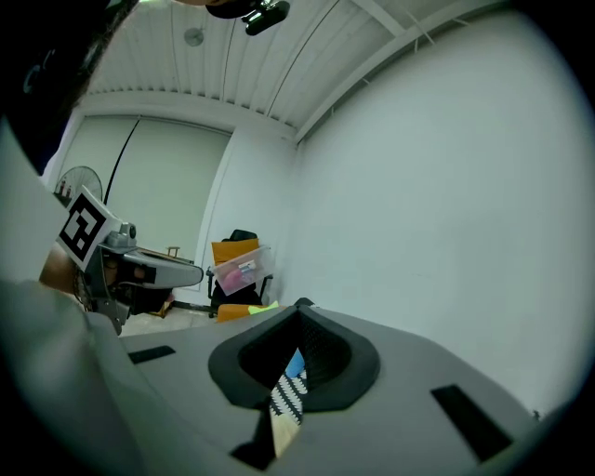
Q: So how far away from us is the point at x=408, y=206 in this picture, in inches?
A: ~19 inches
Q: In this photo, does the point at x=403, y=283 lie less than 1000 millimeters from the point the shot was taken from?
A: Yes
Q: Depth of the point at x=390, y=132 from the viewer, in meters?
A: ~0.61 meters
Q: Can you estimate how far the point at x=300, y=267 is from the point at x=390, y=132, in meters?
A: ~1.18 meters
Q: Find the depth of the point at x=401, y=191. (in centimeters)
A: ~54 centimeters
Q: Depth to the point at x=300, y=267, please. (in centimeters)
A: ~122 centimeters
